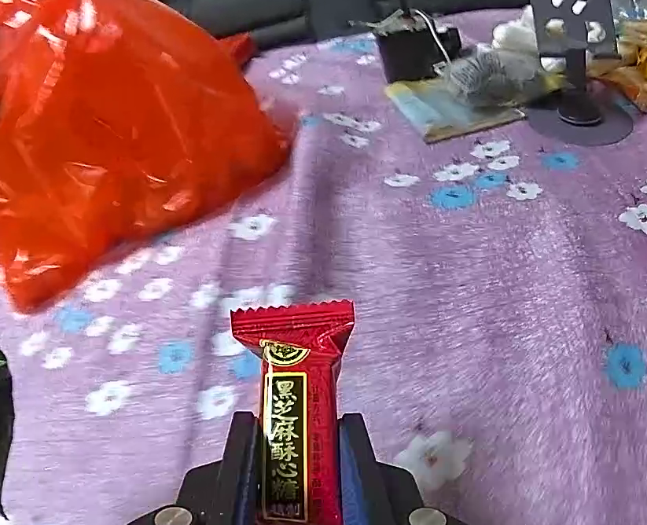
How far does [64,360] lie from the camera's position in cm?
26.8

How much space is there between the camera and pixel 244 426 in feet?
0.356

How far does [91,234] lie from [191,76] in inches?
5.15

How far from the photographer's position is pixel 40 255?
31.2 centimetres

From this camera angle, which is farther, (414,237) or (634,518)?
(414,237)

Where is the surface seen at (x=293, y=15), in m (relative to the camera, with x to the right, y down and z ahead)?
(-0.077, -0.731, 1.291)

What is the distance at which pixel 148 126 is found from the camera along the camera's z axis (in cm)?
30.1

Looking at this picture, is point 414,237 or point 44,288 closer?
point 414,237

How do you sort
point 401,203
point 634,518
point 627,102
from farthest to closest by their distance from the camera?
point 627,102
point 401,203
point 634,518

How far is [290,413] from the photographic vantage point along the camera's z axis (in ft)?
0.372

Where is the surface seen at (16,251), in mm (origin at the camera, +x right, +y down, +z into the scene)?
(-227, -12, 307)

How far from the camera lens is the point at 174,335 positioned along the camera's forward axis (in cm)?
25.5

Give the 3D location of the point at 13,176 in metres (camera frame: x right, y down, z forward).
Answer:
(-0.216, -0.065, 0.286)

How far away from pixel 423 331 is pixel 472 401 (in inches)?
1.73

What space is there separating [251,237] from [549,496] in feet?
0.724

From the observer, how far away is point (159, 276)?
0.299 metres

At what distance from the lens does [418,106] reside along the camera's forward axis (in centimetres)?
36.1

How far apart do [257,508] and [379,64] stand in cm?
47.0

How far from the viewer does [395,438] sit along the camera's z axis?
0.179 meters

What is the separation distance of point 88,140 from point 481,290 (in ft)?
0.851

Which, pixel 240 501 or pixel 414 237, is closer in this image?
pixel 240 501

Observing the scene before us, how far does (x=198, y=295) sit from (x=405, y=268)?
0.118m

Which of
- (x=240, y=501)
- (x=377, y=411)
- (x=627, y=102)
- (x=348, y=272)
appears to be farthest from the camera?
(x=627, y=102)
